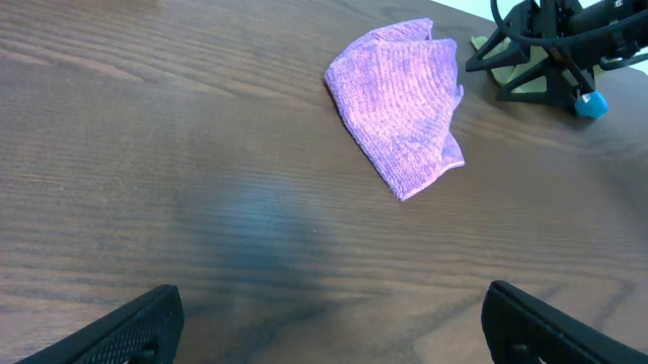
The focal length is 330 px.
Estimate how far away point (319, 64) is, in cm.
36.8
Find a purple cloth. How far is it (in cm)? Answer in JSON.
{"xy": [390, 77], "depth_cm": 32.7}
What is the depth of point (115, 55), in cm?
27.7
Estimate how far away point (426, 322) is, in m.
0.234
